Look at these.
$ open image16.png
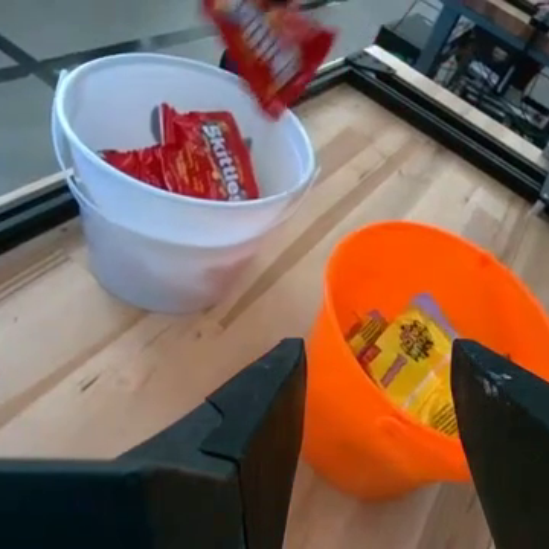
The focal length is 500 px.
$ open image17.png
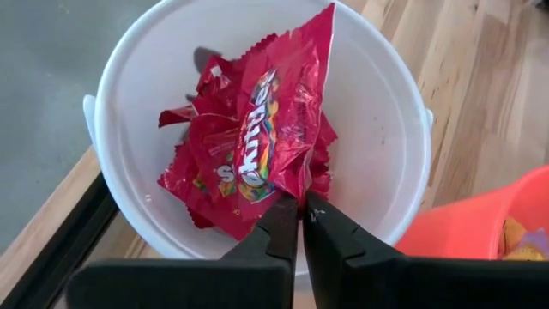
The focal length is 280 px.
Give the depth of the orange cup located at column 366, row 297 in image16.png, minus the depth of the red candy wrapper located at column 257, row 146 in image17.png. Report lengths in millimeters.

209 millimetres

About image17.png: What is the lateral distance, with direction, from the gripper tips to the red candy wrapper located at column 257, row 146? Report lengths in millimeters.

Left: 18 millimetres

